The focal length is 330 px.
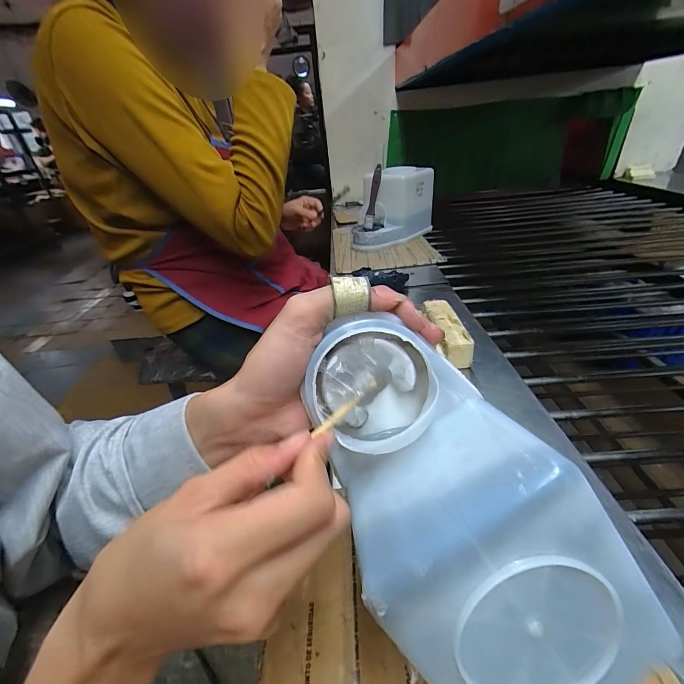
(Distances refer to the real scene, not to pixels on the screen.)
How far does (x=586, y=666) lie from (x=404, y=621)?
0.255 ft

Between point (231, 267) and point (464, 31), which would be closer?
point (231, 267)

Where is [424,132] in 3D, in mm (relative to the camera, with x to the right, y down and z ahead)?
(304, -769, 1222)

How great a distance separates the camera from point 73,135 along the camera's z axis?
411 millimetres

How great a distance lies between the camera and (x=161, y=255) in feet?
1.757

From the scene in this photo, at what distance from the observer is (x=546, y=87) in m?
1.119

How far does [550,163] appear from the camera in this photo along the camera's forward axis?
1359 mm

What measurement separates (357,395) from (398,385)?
0.033 meters

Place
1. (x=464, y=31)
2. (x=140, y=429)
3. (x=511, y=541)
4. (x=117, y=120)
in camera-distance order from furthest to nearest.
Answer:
(x=464, y=31) → (x=117, y=120) → (x=140, y=429) → (x=511, y=541)

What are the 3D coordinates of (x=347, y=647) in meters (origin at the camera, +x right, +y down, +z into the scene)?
(0.003, 0.192, 0.209)

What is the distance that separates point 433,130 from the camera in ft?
3.996

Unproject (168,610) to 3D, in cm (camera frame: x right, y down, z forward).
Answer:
(-6.4, 9.9, 12.3)

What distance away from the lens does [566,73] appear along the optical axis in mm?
1079

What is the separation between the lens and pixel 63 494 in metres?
0.223

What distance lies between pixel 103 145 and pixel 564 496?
0.565 metres

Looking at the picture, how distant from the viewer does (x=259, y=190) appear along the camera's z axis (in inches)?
17.57

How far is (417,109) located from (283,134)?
1.020 meters

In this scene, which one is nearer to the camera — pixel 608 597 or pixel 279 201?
pixel 608 597

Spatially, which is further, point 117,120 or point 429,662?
point 117,120

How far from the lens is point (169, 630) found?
127 millimetres

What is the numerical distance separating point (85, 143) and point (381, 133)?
1.109 meters

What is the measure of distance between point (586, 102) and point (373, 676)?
65.17 inches

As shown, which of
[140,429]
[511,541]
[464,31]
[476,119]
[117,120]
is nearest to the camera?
[511,541]
